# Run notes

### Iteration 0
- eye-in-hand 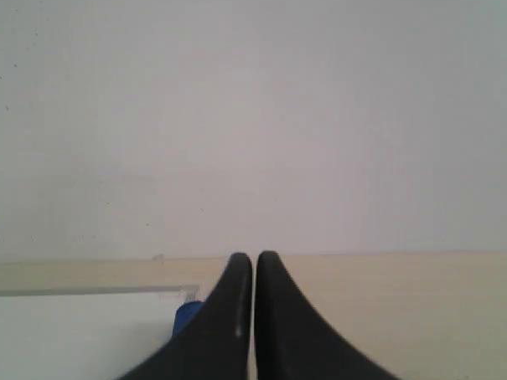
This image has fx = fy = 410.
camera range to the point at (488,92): 59 centimeters
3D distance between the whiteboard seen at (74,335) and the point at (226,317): 51 centimeters

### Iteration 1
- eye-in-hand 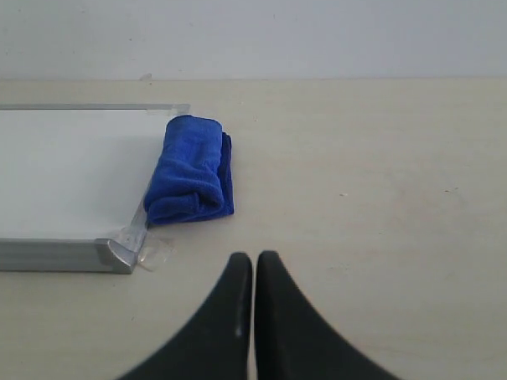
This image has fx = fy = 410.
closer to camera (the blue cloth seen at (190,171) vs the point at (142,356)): the point at (142,356)
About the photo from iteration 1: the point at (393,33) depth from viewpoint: 59 centimeters
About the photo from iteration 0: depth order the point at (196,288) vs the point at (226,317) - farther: the point at (196,288)
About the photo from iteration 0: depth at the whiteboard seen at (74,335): 52 centimeters
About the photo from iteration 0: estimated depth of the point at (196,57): 60 centimeters
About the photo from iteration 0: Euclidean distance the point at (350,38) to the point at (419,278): 36 centimeters
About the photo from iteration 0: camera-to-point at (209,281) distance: 64 centimeters
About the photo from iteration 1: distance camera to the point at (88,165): 47 centimeters
